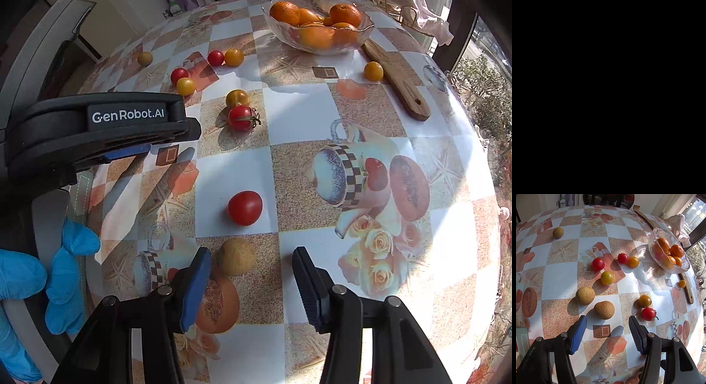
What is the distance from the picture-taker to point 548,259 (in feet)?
0.448

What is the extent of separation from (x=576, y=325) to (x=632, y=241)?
21.2 centimetres

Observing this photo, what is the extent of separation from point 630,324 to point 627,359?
68 mm

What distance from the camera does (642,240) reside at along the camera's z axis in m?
0.208

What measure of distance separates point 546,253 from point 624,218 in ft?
0.853

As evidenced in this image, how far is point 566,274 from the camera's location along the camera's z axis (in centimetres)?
13.5

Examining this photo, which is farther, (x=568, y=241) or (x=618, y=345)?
(x=568, y=241)

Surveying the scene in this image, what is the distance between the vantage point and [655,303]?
153 mm

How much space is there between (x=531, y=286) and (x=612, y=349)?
174mm

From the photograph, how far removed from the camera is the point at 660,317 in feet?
0.481

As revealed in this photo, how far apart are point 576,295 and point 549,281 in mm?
62

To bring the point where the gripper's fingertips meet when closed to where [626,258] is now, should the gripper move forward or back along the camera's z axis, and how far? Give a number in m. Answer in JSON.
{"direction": "forward", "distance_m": 0.021}

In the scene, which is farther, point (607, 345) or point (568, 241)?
point (568, 241)

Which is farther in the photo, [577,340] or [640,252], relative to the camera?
[640,252]

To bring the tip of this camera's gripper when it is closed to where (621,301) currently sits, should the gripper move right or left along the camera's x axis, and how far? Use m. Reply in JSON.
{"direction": "right", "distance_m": 0.022}

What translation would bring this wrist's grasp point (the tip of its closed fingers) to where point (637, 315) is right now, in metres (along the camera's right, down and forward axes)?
(0.049, 0.000, 0.010)

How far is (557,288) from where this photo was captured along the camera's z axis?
125 mm

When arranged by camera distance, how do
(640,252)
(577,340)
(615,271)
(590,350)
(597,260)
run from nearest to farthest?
1. (577,340)
2. (590,350)
3. (597,260)
4. (615,271)
5. (640,252)

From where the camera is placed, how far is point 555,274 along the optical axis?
0.131 meters

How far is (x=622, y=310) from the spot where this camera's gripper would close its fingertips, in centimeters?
2.7

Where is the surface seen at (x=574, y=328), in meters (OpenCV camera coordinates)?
(-0.037, 0.039, 0.078)

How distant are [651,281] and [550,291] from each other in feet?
0.602

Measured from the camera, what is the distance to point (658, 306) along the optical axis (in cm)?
15.3

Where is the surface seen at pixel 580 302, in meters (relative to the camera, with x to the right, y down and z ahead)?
(-0.040, 0.017, 0.111)

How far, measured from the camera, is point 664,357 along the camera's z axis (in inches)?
4.77

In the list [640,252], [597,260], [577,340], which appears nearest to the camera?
[577,340]

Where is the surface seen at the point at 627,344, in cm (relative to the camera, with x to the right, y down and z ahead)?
(2.7, 8.6, 12.0)
